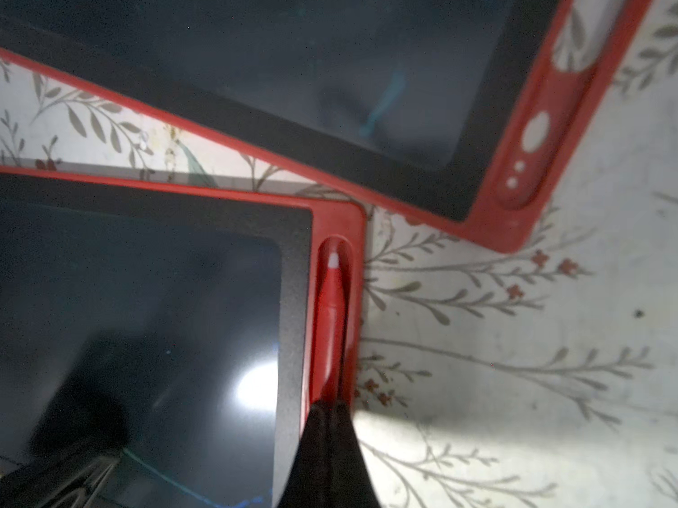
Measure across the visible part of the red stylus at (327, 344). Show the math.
True size ≈ 4.3 cm
Edges: (323, 399), (336, 251)
Size in pixels = √((336 - 323)² + (399 - 251)²) = 149 px
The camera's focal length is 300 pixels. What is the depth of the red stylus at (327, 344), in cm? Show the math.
Distance from the camera = focal length × true size / size in pixels = 300 × 4.3 / 149 = 8.7 cm
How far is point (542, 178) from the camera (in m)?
0.073
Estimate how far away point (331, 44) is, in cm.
7.8
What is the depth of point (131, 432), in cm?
12.4
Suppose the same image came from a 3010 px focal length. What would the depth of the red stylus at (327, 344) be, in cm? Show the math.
Distance from the camera = focal length × true size / size in pixels = 3010 × 4.3 / 149 = 86.9 cm
